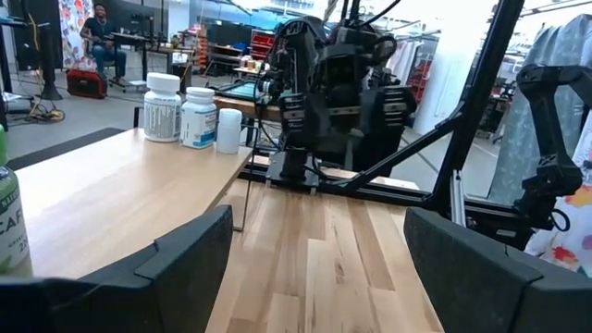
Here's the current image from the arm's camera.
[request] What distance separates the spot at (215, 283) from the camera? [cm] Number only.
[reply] 8.9
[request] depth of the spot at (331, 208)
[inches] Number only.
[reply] 26.1
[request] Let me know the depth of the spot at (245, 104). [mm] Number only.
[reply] 1714
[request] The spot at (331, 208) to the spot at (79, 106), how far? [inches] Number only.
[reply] 175.5
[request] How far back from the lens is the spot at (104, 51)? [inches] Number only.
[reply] 186.7
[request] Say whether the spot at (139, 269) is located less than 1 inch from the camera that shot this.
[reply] No
